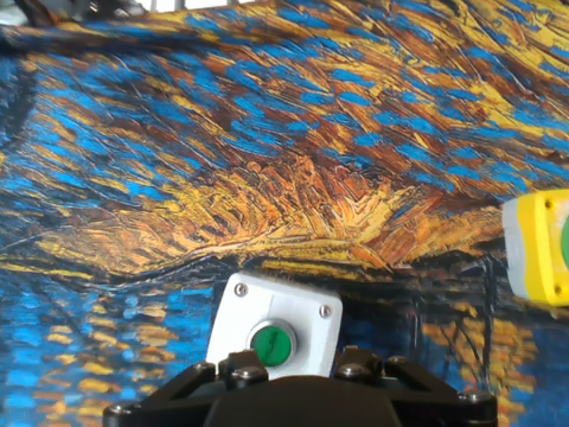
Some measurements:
Prompt: Give the depth of the small green button located at (273, 336) relative to the camera. Measure in inches. A rough figure will do.
Response: 12 in

Prompt: depth of pixel (382, 204)
Measure in inches. A rough figure will do.
Response: 15 in

Prompt: What is the distance between the camera and pixel (31, 167), in inches? A rough figure will do.
Response: 16 in

